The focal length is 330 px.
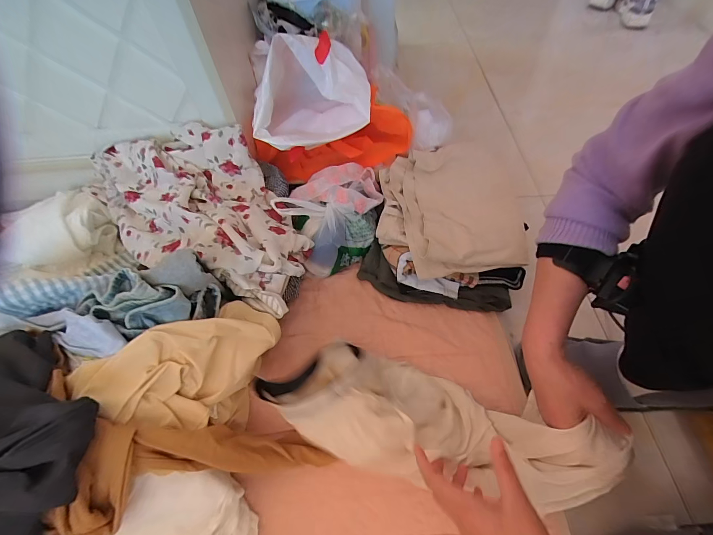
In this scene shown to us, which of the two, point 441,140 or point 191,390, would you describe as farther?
point 441,140

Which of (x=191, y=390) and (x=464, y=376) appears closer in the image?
(x=191, y=390)

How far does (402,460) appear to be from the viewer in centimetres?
40.0

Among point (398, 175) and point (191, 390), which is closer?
point (191, 390)

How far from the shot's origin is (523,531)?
28.4 cm

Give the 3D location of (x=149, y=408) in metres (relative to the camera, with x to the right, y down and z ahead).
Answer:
(-0.245, 0.167, 0.387)

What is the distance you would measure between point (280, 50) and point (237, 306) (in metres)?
0.447

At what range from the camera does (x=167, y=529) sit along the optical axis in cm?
38.0

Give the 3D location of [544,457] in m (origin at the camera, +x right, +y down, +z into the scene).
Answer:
(0.215, 0.217, 0.372)

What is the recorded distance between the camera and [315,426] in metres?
0.401

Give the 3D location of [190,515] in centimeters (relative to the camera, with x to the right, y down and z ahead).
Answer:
(-19.7, 29.4, 38.7)

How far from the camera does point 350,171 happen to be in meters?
0.654

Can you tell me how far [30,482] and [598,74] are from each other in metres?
1.725

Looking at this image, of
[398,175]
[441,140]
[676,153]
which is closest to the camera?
[676,153]

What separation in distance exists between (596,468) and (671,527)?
0.683ft

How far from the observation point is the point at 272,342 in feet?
1.553

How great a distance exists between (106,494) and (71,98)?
669mm

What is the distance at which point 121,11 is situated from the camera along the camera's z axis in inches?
19.61

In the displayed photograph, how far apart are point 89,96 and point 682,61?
5.683 ft

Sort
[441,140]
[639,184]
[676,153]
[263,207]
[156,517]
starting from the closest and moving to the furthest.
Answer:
1. [676,153]
2. [639,184]
3. [156,517]
4. [263,207]
5. [441,140]

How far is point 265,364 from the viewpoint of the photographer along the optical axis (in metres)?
0.542

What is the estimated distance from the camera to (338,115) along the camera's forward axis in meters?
0.660

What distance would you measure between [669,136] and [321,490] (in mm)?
536
